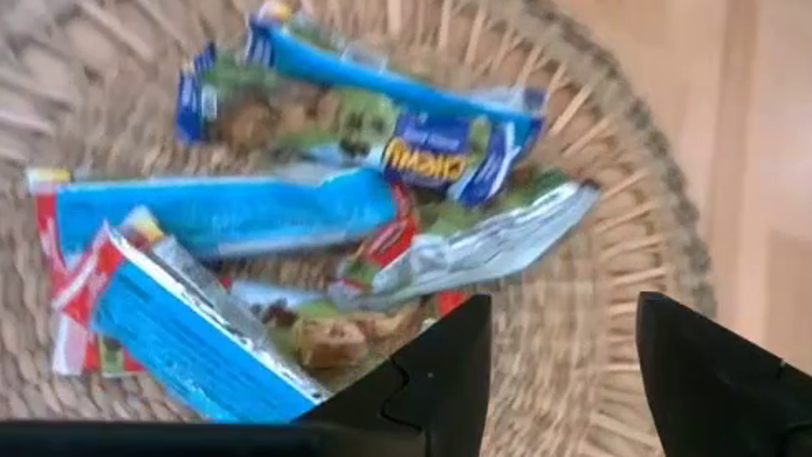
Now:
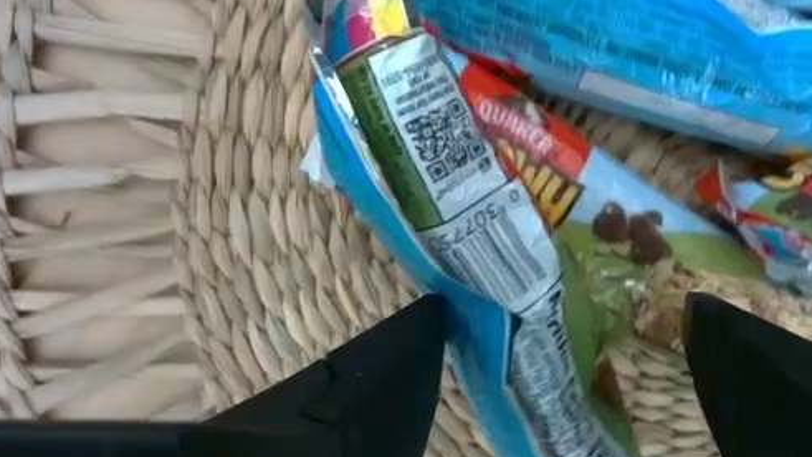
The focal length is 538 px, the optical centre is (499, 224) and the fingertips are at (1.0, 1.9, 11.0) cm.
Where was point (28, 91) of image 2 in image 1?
out of view
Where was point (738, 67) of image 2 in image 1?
[302, 211]
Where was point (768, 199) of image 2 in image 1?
[347, 267]
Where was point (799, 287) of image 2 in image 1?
[369, 307]
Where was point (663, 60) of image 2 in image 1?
[258, 223]
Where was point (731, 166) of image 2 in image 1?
[336, 256]
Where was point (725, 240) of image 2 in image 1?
[323, 299]
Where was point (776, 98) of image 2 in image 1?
[332, 217]
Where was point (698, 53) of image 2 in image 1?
[276, 213]
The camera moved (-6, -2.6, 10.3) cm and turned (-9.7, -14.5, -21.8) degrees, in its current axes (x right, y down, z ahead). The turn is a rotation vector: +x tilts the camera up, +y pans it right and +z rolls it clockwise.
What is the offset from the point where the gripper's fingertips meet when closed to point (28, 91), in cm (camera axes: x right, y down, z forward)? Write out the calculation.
In image 1: out of view, so can't triangulate
Estimated depth ≈ 11.5 cm
Right of the camera = (x - centre x) · depth / focal length = (28 - 499) · 11.5 / 538 = -10.1 cm
Down from the camera = (y - centre y) · depth / focal length = (91 - 224) · 11.5 / 538 = -2.8 cm
Offset = (right, down, depth) - fingertips = (-10.1, -2.8, 11.5) - (1.0, 1.9, 11.0) = (-11.1, -4.7, 0.5) cm
Would closing now pinch that exact spot? no
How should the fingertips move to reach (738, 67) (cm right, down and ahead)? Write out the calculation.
In image 1: (302, 211)
Lens distortion: small
With the camera's turn undone = (302, 211) rotated by (9.7, 14.5, 21.8) degrees = (475, 78)
Disparity in x = 475 - 738 = -263 px
Pixels from centre = 475 - 499 = -24 px
Depth = (focal length · move right - pixels from centre · move ahead) / disparity = (538 · (-6) - (-24) · 10.3) / (-263) = (-3228 - (-247.2)) / (-263) = -2980.8 / (-263) = 11.3 cm
Right of the camera = (x - centre x) · depth / focal length = (738 - 499) · 11.3 / 538 = 5.0 cm
Down from the camera = (y - centre y) · depth / focal length = (67 - 224) · 11.3 / 538 = -3.3 cm
Offset = (right, down, depth) - fingertips = (5.0, -3.3, 11.3) - (1.0, 1.9, 11.0) = (4.0, -5.2, 0.3) cm
Would closing now pinch that exact spot? no
